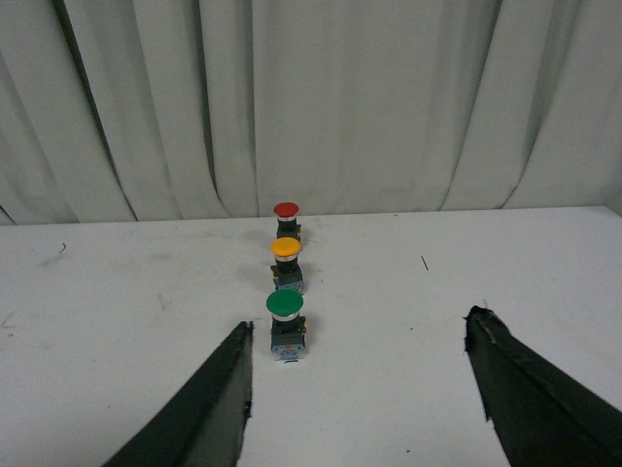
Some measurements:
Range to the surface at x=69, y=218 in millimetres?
Approx. 720 mm.
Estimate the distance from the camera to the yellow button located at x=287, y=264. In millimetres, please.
Approx. 489 mm.
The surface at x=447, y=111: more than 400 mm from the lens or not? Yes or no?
Yes.
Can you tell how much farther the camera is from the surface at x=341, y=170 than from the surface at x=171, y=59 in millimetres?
Approx. 122 mm.
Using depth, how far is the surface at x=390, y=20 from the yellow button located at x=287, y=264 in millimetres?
Approx. 355 mm.
